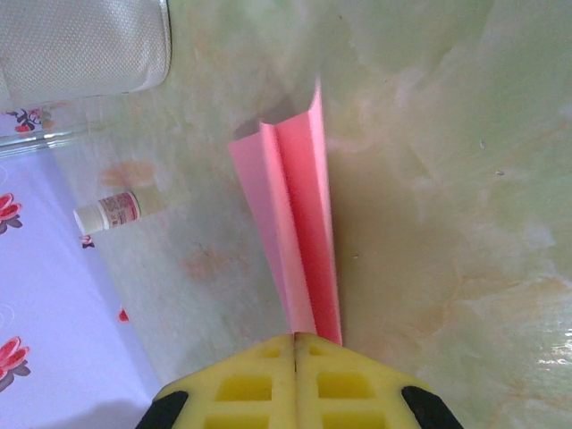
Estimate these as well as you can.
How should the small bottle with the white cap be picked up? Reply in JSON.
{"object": "small white-capped bottle", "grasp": "across its narrow body", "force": "gentle", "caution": "it may roll"}

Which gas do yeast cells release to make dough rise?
Carbon dioxide

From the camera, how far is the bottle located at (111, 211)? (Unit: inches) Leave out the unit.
12.4

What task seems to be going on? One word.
Grasping

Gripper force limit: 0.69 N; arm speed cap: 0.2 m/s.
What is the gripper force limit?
0.69 N

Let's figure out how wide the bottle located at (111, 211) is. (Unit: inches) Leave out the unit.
1.1

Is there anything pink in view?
Yes, a folded pink sheet.

